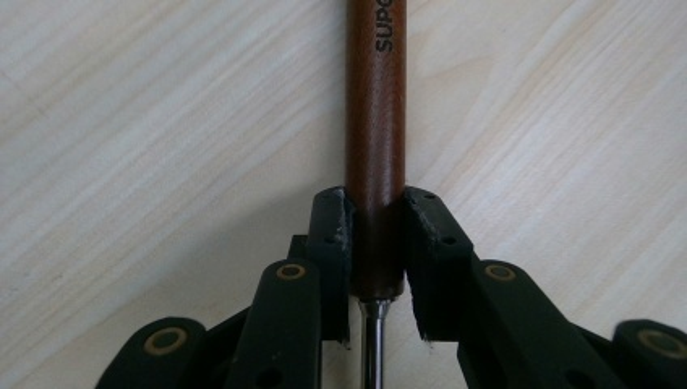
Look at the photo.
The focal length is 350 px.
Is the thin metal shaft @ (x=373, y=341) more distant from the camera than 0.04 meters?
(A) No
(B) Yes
(B)

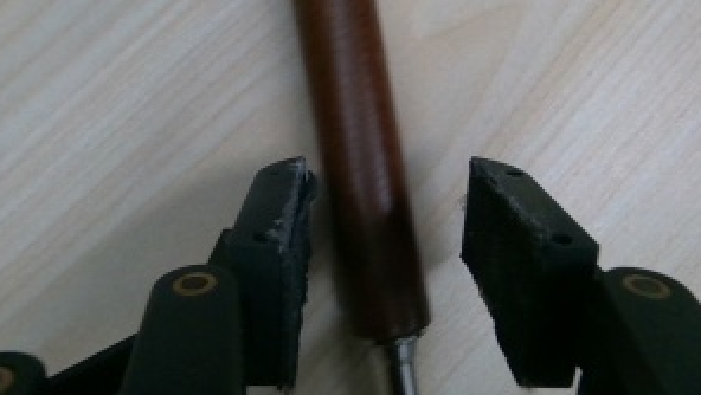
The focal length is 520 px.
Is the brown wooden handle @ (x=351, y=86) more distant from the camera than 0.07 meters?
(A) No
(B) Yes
(B)

